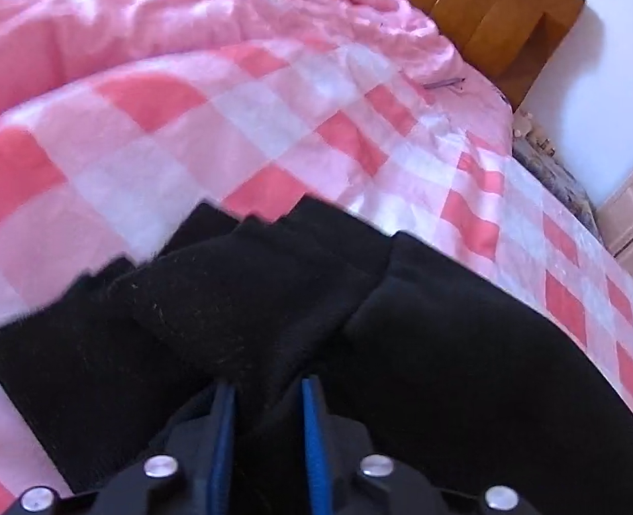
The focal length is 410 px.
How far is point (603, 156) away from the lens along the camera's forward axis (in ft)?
4.663

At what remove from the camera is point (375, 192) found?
274mm

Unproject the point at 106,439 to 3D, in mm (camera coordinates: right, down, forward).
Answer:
(-65, 57, 106)

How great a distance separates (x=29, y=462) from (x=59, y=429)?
0.018 meters

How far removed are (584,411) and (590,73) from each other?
170.2cm

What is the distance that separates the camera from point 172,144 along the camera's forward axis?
209 millimetres

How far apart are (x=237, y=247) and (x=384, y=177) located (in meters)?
0.165

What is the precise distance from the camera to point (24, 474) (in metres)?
0.092

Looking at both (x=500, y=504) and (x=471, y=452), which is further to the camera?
(x=471, y=452)

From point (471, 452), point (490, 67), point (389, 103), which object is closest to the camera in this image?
point (471, 452)

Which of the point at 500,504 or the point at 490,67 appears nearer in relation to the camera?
the point at 500,504

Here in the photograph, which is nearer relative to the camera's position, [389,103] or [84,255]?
[84,255]

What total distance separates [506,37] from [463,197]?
1.305 meters

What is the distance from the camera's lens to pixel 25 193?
14.7cm

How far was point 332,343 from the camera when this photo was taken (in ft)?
0.477

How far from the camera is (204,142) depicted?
0.223m

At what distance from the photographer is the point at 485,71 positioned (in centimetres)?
131.4

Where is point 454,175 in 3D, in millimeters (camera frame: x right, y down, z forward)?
(125, -74, 349)

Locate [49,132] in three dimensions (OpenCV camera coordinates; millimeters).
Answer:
(-133, -67, 169)

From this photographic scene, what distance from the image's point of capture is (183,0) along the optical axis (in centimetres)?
40.4

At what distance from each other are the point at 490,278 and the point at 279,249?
0.555ft

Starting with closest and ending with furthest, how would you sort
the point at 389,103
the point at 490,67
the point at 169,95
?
the point at 169,95 < the point at 389,103 < the point at 490,67

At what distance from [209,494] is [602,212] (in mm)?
1929
